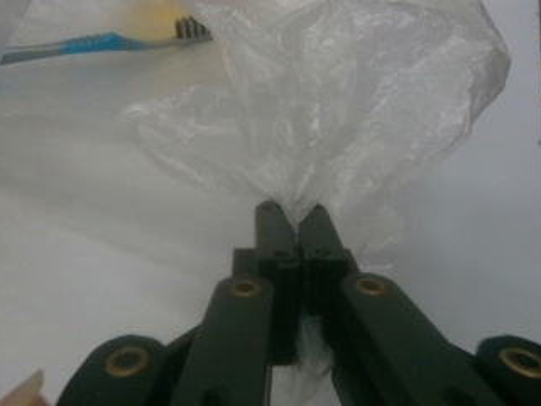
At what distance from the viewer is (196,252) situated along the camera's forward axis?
180 mm

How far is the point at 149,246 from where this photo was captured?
7.20 inches

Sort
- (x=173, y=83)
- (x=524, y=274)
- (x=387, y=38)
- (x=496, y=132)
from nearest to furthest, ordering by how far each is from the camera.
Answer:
1. (x=387, y=38)
2. (x=524, y=274)
3. (x=496, y=132)
4. (x=173, y=83)

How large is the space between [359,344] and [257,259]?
0.029 metres

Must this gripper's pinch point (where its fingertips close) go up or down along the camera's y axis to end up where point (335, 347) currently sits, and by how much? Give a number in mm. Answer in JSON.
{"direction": "down", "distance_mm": 23}

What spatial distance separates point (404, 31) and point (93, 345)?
6.97 inches

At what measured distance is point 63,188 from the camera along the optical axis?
20.3 cm

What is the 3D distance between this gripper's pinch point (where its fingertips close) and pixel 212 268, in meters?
0.075

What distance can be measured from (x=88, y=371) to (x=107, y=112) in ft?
0.699

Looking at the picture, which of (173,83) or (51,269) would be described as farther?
(173,83)

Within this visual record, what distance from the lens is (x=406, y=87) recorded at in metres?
0.124

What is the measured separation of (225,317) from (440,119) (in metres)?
0.097

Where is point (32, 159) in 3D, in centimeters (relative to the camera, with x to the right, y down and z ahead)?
(-14.3, -2.6, 21.4)

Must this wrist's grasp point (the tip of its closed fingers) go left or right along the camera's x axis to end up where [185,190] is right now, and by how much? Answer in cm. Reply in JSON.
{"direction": "left", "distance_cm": 5.0}

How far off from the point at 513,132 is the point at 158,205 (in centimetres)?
20.4

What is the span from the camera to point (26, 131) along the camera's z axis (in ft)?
0.745

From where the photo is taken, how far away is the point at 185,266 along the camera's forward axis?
17.7 centimetres

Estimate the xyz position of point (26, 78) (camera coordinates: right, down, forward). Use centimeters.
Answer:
(-17.5, -8.9, 25.4)

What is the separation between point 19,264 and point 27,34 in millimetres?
201

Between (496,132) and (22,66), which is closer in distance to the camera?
(496,132)

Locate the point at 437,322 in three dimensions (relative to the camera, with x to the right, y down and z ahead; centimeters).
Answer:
(7.2, 5.1, 16.1)

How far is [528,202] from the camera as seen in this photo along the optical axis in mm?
191

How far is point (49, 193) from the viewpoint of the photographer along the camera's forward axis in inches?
7.93

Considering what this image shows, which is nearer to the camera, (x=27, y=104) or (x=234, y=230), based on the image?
(x=234, y=230)

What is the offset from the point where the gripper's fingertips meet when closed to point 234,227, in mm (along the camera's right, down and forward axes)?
(-23, 6, 74)

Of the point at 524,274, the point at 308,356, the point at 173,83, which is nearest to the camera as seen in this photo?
the point at 308,356

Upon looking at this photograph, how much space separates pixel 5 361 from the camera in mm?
157
